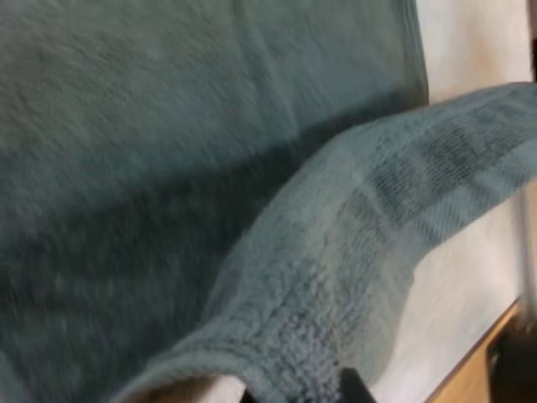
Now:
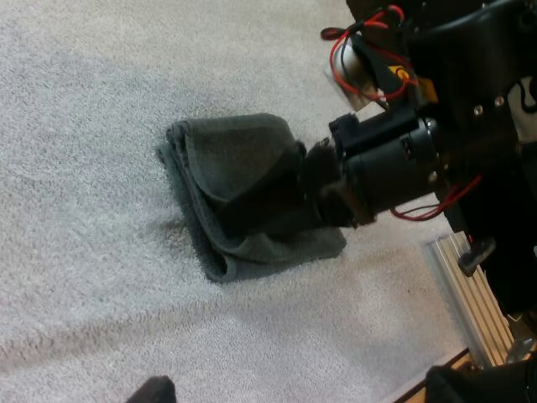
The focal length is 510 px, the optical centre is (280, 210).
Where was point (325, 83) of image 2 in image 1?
out of view
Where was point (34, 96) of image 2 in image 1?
out of view
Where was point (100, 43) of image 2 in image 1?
out of view
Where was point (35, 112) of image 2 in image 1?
out of view
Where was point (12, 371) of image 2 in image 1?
out of view
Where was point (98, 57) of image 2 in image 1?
out of view
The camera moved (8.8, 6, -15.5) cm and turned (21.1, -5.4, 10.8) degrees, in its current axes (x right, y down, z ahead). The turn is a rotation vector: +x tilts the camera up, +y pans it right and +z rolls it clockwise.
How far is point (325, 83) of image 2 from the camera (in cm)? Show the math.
In image 1: out of view, so can't triangulate
Depth: about 60.7 cm
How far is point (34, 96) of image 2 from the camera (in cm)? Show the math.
In image 1: out of view, so can't triangulate
Depth: about 37.2 cm
